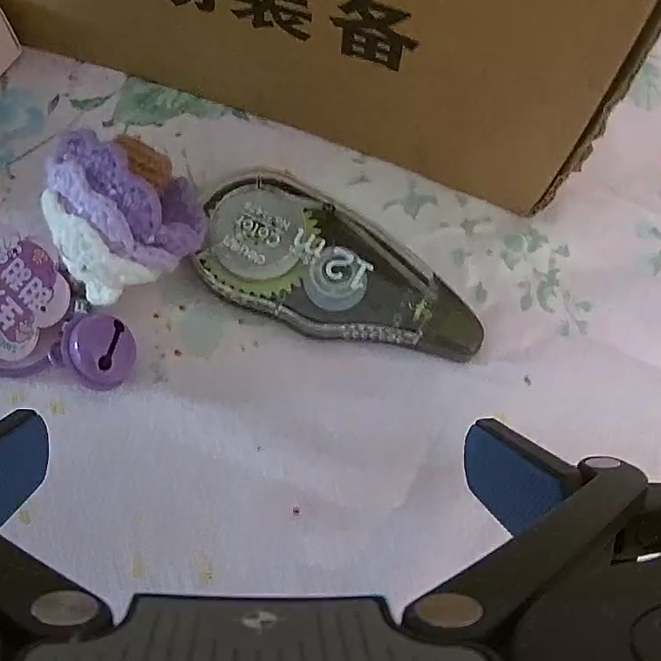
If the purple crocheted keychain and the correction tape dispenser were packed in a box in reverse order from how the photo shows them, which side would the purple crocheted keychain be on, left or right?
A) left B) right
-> B) right
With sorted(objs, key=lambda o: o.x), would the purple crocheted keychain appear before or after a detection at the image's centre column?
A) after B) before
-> B) before
